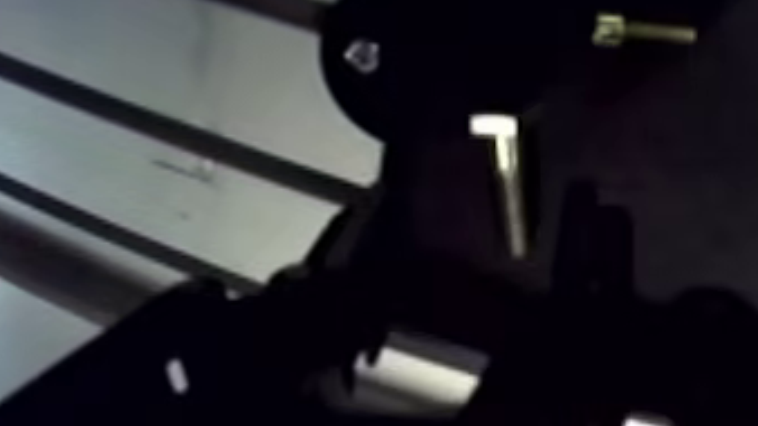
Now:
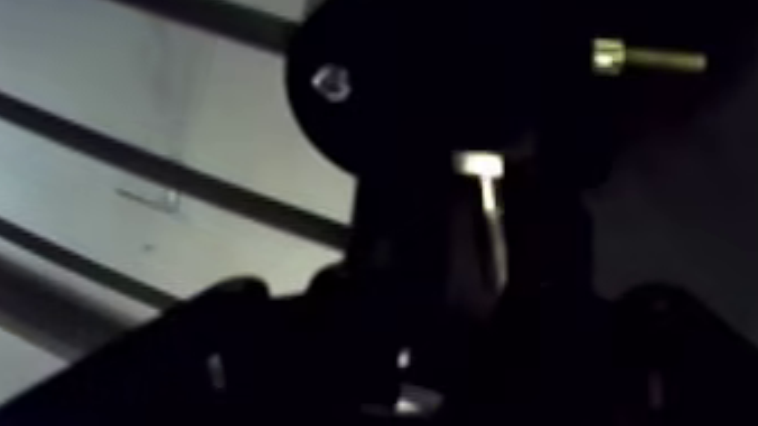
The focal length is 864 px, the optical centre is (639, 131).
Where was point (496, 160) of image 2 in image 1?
[510, 121]
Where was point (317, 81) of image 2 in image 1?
[349, 55]
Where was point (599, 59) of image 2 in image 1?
[601, 32]
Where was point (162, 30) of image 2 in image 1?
[204, 10]
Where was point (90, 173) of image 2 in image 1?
[130, 145]
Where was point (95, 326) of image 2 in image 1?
[129, 292]
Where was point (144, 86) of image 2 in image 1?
[185, 62]
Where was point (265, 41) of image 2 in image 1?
[302, 20]
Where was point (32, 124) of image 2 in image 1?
[74, 100]
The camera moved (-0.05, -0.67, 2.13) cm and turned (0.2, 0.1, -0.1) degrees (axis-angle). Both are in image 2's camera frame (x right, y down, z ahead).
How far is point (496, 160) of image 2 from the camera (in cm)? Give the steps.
Same point in image 1: (510, 121)
Lens distortion: small
Without the rotation = (510, 121) rotated by (-0.2, -0.1, 0.1) degrees = (508, 124)
Disparity in y = 124 − 160 = -36 px
Pixels from centre = 124 − 131 = -7 px
Depth = (focal length × move down − pixels from centre × move ahead) / disparity = (864 × (-0.67) − (-7) × 2.13) / (-36) = (-578.88 − (-14.91)) / (-36) = -563.97 / (-36) = 15.7 cm
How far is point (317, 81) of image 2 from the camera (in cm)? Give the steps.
Same point in image 1: (349, 55)
Lens distortion: too large to triangulate
Estimated depth ≈ 16.9 cm
